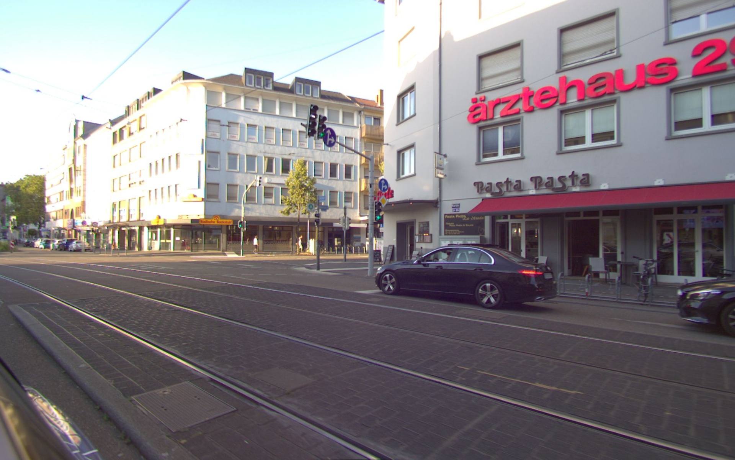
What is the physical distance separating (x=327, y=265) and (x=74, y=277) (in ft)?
41.0

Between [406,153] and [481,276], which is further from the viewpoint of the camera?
[406,153]

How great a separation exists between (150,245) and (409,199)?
4453 cm

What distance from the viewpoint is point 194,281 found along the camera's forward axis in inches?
513

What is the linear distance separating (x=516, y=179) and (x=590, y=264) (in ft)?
13.7

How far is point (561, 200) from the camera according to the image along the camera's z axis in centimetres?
1371

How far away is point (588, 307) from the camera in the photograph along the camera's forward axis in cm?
956

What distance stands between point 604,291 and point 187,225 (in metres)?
34.7

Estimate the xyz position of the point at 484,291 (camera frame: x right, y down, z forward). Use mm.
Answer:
(2759, 1363, 8613)

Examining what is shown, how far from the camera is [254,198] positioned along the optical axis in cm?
3937

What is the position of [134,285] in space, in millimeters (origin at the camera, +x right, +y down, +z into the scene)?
(-7048, 1689, 11818)

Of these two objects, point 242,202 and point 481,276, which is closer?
point 481,276

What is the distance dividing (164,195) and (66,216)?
4278 cm

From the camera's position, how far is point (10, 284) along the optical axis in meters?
11.9

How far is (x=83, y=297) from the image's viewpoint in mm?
9200

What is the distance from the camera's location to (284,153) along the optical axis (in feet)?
133

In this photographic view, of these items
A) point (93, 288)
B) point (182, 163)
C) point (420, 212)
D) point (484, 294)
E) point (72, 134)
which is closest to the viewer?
point (484, 294)

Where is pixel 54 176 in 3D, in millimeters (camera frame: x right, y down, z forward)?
(-62001, -10257, 77161)

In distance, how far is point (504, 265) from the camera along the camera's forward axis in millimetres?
8386

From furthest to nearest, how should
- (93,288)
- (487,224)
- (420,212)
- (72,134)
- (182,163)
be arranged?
(72,134) > (182,163) > (420,212) > (487,224) > (93,288)

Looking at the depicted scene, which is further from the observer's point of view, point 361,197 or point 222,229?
point 361,197

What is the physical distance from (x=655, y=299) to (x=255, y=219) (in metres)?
34.7

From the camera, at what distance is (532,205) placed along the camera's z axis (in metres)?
14.0
